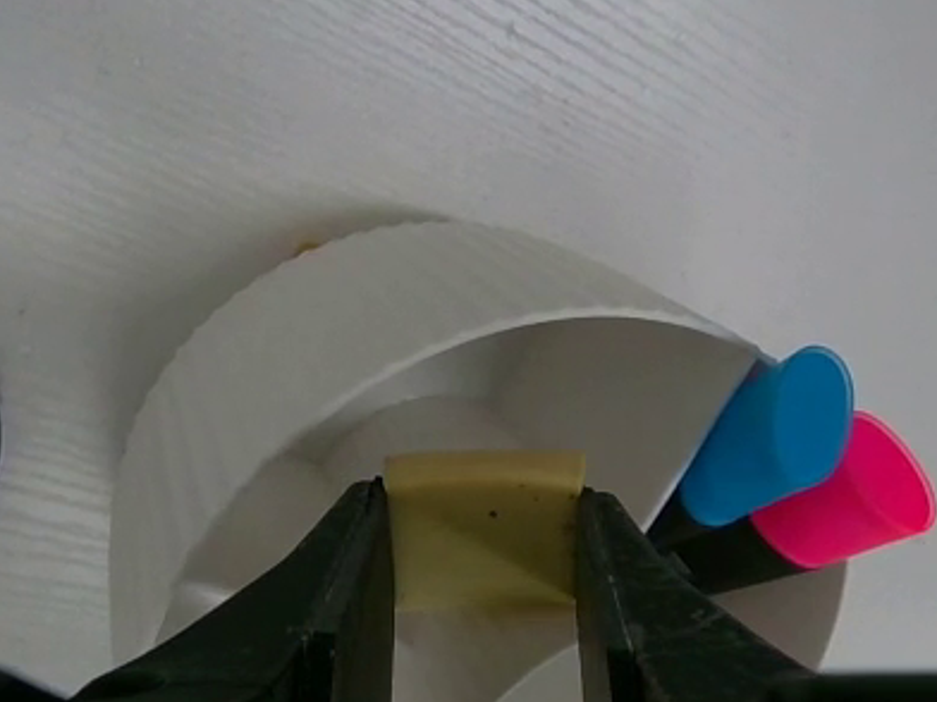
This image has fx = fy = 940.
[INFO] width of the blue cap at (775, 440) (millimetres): 20
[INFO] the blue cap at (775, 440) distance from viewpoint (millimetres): 159
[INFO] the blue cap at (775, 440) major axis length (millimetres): 33
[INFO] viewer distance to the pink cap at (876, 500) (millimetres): 172
